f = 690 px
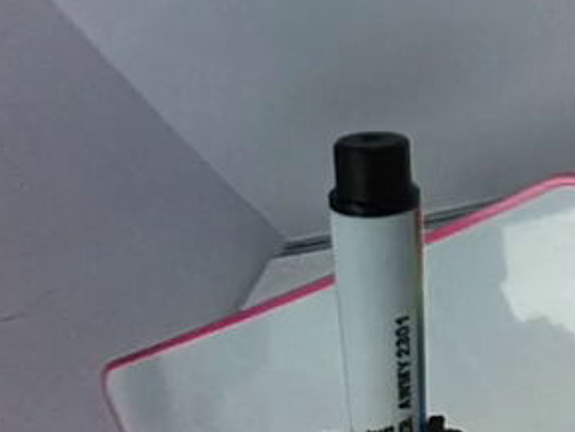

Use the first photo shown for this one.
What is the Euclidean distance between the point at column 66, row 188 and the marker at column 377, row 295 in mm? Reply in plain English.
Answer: The segment joining the point at column 66, row 188 and the marker at column 377, row 295 has a length of 943mm.
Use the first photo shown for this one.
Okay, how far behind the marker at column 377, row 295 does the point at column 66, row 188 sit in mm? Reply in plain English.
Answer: Relative to the camera, the point at column 66, row 188 is deeper than the marker at column 377, row 295 by 882mm.
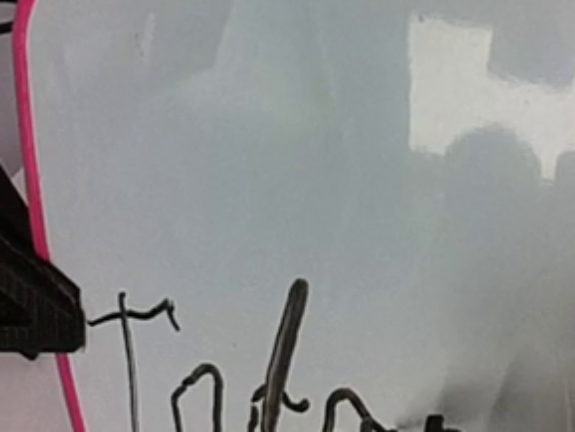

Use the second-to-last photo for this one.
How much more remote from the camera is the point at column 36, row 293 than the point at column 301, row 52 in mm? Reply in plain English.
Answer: From the viewpoint, the point at column 36, row 293 is farther than the point at column 301, row 52 by approximately 132mm.
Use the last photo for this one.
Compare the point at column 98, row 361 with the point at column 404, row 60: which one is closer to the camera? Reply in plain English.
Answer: The nearer to the camera, of the point at column 98, row 361 and the point at column 404, row 60, is the point at column 404, row 60.
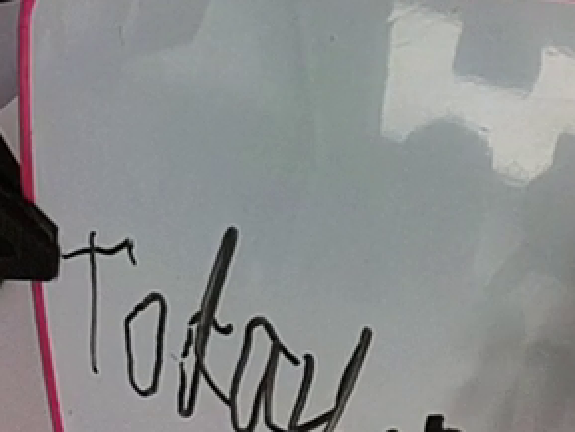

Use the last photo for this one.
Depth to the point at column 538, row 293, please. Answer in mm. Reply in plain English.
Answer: Seen from the camera, the point at column 538, row 293 lies at a depth of 152mm.
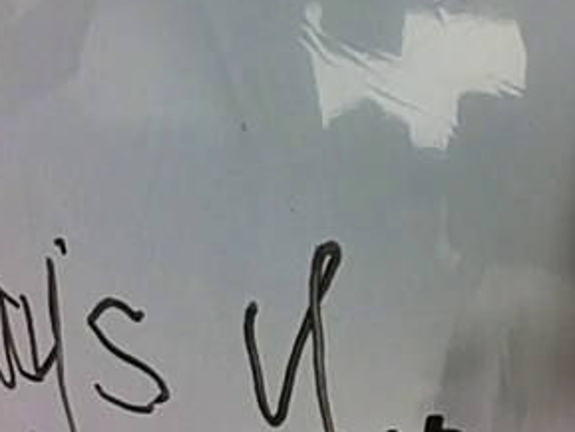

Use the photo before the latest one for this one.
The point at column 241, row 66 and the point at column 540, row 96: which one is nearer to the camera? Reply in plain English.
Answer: Between the point at column 241, row 66 and the point at column 540, row 96, the one closer to the camera is the point at column 540, row 96.
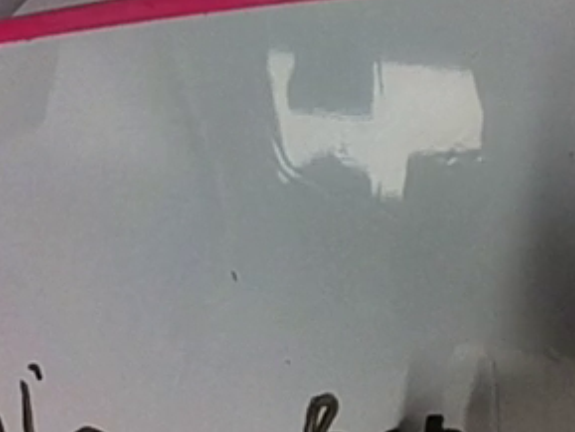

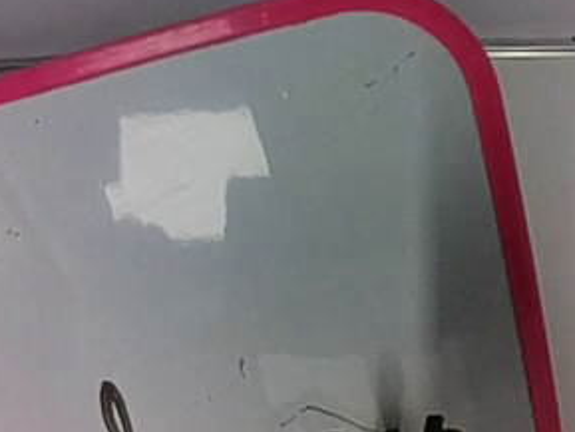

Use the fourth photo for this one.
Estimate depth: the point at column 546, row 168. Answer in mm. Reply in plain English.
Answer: The camera sees the point at column 546, row 168 at a depth of 128mm.
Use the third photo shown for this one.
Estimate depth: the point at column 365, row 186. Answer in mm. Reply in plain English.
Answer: Measured from the camera, the point at column 365, row 186 is 168mm away.
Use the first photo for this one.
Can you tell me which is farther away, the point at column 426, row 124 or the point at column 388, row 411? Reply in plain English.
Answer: Of the point at column 426, row 124 and the point at column 388, row 411, the more distant from the viewpoint is the point at column 426, row 124.
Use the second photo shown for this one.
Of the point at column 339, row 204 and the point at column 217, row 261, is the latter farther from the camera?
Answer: yes
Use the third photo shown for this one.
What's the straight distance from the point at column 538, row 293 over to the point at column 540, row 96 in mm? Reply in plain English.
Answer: The straight-line distance between the point at column 538, row 293 and the point at column 540, row 96 is 46mm.
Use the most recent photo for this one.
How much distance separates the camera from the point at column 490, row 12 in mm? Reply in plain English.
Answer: From where the picture was taken, the point at column 490, row 12 is about 473mm away.
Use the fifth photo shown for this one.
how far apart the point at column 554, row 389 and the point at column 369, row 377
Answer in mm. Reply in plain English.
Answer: Going straight from the point at column 554, row 389 to the point at column 369, row 377 covers 37mm.
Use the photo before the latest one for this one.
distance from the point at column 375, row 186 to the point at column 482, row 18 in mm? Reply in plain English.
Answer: Straight-line distance, the point at column 375, row 186 to the point at column 482, row 18: 36mm.
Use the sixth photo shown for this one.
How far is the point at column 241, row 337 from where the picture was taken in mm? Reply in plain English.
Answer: Measured from the camera, the point at column 241, row 337 is 137mm away.
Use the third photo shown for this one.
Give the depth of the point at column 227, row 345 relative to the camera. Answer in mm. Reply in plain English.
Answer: The depth of the point at column 227, row 345 is 205mm.
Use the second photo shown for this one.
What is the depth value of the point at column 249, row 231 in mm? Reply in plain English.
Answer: Along the camera's viewing axis, the point at column 249, row 231 is 153mm out.
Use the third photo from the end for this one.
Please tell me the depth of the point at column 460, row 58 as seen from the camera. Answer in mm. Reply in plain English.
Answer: The point at column 460, row 58 has a depth from the camera of 127mm.
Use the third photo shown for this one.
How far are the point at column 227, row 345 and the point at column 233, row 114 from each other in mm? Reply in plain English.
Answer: The segment joining the point at column 227, row 345 and the point at column 233, row 114 has a length of 70mm.
